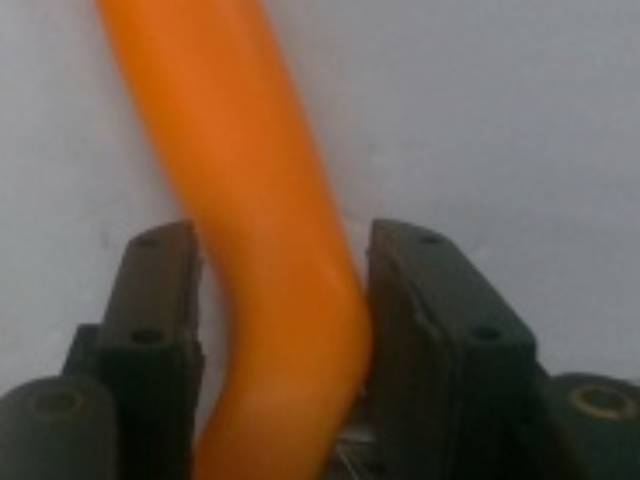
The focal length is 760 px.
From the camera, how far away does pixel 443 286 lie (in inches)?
3.25

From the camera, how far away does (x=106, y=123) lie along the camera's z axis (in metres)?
0.124

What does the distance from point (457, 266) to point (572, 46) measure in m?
0.065

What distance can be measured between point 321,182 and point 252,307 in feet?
0.060

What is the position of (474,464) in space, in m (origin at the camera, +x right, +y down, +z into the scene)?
(0.015, 0.022, 0.075)

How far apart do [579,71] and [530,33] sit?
10 millimetres

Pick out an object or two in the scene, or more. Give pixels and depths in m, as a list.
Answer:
- orange brush (245, 189): 0.092 m

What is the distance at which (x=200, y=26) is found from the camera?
0.315 ft

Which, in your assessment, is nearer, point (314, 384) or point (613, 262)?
point (314, 384)

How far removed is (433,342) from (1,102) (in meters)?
0.088

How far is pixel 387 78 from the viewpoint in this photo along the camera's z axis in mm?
131

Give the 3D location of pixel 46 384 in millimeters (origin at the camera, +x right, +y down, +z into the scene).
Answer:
(-26, 14, 69)

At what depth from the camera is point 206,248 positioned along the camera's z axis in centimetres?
9.5

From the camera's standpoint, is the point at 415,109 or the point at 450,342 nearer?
the point at 450,342

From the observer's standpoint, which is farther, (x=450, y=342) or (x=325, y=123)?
(x=325, y=123)

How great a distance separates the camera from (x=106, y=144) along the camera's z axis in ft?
0.404

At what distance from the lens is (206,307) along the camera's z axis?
9.5cm

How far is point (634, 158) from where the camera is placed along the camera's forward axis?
5.10 inches
